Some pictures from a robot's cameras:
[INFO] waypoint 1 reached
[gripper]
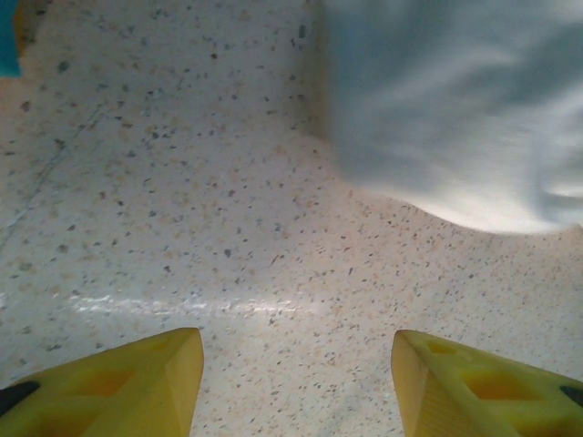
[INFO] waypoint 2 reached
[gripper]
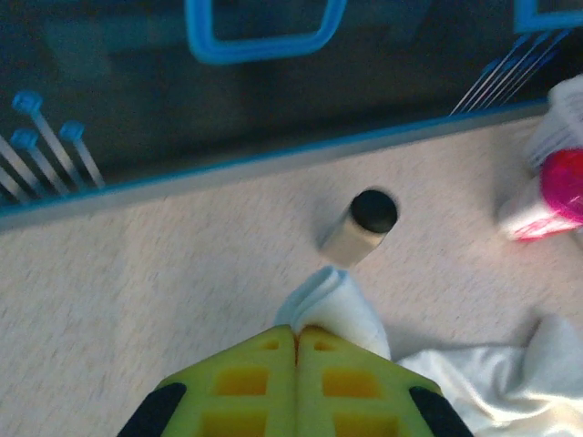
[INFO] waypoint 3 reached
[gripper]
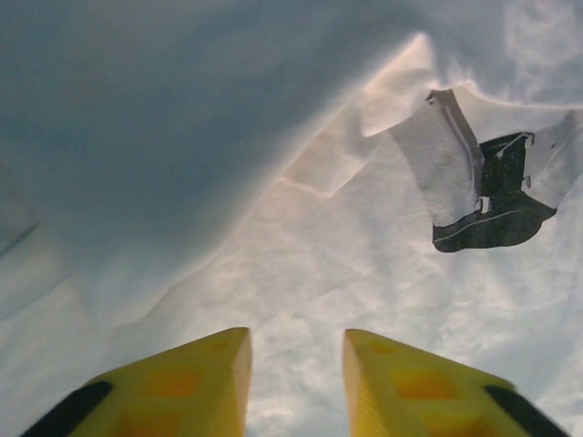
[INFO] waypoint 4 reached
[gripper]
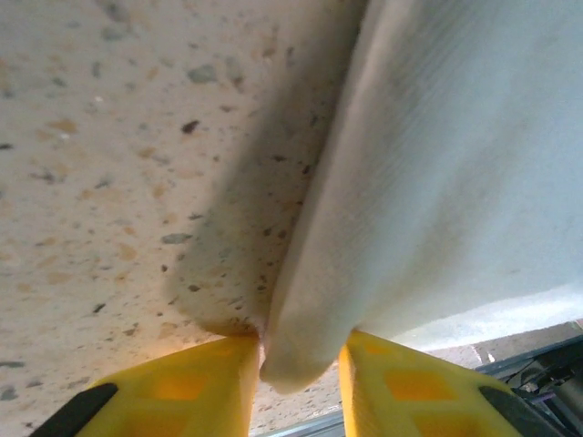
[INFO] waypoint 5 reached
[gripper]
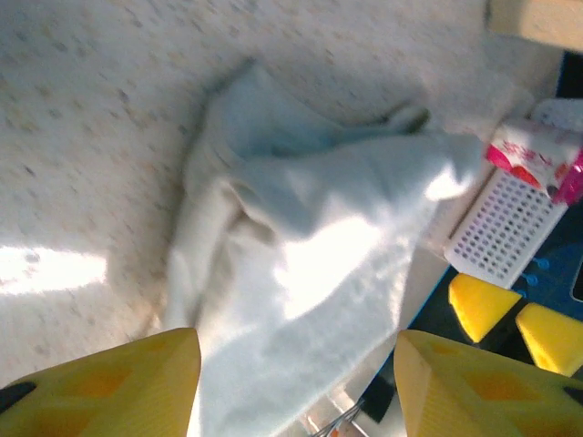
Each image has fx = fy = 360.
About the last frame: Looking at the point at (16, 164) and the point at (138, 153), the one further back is the point at (138, 153).
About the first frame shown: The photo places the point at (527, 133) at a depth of 11.9 centimeters.
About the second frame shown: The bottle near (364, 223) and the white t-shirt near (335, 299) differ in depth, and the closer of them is the white t-shirt.
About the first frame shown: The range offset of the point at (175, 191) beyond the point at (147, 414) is 8.8 centimeters.
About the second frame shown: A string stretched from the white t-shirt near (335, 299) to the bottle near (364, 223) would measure 23.2 centimeters.
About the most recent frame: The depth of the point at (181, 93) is 12.7 centimeters.
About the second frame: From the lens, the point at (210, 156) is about 41.9 centimeters away.
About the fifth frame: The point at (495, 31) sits 28.2 centimeters from the camera.
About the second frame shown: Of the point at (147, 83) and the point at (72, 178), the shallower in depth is the point at (147, 83).
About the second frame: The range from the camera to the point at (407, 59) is 39.2 centimeters.
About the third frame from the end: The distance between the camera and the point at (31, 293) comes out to 14.3 centimeters.
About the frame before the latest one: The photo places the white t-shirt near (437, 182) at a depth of 6.7 centimeters.
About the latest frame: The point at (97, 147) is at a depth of 11.5 centimeters.
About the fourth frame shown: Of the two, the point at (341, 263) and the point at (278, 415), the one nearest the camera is the point at (341, 263).
